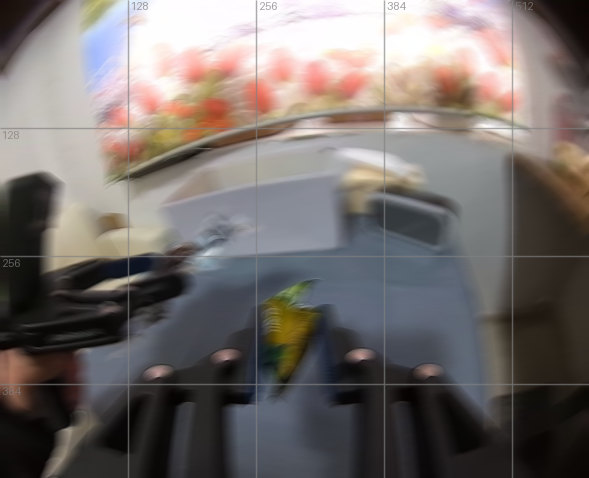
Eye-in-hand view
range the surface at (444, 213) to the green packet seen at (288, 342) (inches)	10.5
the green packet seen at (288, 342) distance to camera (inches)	4.1
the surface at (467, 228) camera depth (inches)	19.9
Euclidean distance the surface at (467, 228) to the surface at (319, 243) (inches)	19.8
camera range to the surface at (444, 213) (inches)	9.7
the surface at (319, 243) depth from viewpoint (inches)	13.4
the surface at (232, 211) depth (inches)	12.7
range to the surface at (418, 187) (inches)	12.5
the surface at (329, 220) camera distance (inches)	12.3
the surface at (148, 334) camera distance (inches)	10.7
